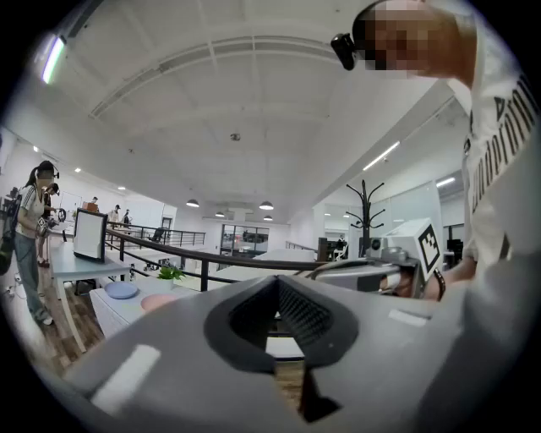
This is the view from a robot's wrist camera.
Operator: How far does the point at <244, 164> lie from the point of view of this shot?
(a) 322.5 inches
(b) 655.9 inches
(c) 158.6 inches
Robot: (c)
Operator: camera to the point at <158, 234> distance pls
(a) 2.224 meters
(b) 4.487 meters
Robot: (b)
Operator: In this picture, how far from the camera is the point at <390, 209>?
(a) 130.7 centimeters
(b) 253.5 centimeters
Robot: (b)
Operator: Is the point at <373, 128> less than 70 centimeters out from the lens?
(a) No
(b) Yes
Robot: (a)
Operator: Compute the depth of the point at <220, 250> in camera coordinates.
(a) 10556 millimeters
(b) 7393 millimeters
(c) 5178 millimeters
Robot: (b)
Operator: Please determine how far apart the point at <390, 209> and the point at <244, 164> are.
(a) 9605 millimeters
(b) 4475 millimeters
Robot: (b)
